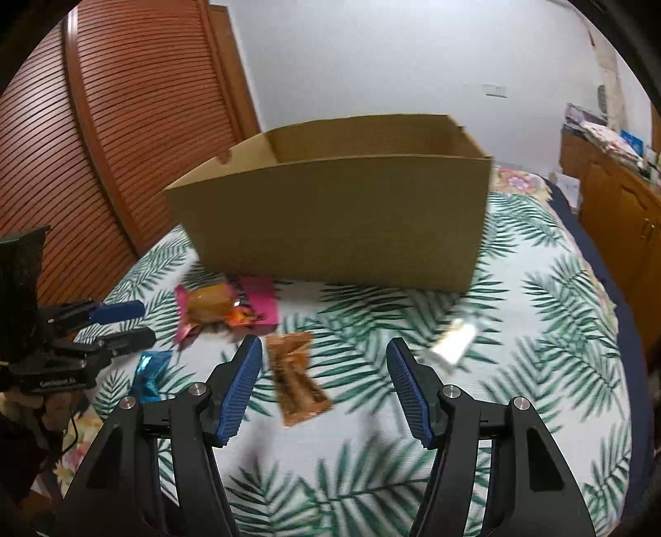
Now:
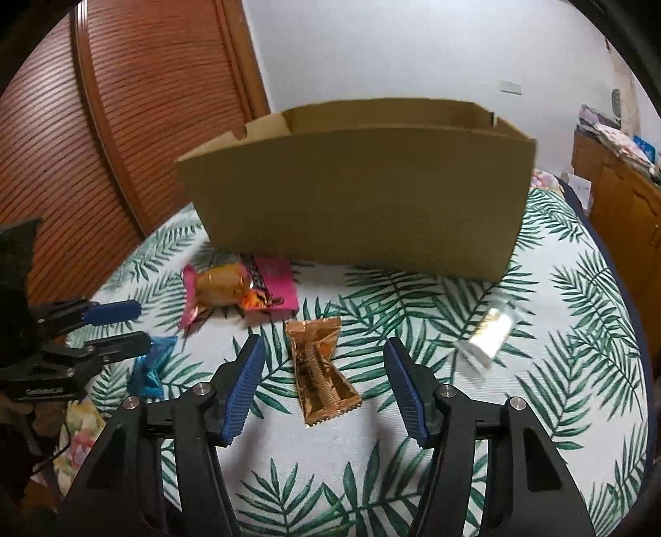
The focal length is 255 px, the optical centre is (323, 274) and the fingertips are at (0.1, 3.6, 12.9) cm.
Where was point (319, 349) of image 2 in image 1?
[294, 360]
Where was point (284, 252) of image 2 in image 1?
[267, 271]
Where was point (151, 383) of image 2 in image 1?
[150, 393]
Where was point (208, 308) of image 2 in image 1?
[199, 324]
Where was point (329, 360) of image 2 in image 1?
[304, 369]
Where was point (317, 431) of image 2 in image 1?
[294, 432]
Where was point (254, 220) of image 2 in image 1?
[238, 243]
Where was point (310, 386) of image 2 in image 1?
[287, 391]
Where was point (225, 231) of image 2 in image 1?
[214, 251]
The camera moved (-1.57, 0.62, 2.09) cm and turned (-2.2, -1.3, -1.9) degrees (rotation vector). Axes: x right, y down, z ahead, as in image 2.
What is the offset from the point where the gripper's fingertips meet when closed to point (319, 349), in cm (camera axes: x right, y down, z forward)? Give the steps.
In image 1: (294, 360)
Lens distortion: too large to triangulate
Depth by eye ≈ 14.6 cm
Right of the camera ≈ -0.2 cm
Down from the camera ≈ 4.5 cm
From the fingertips = (right, down, depth) - fingertips = (-0.2, 4.5, 14.6) - (0.1, 3.6, 12.9) = (-0.3, 0.9, 1.7) cm
Between the fingers? maybe
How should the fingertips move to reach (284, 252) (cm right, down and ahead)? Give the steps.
In image 1: (267, 271)
Lens distortion: too large to triangulate
Depth by eye ≈ 24.7 cm
Right of the camera = (x - centre x) × depth / focal length = (284 - 323) × 24.7 / 255 = -3.8 cm
Down from the camera = (y - centre y) × depth / focal length = (252 - 274) × 24.7 / 255 = -2.1 cm
From the fingertips = (right, down, depth) - fingertips = (-3.8, -2.1, 24.7) - (0.1, 3.6, 12.9) = (-3.9, -5.7, 11.8) cm
Between the fingers? no
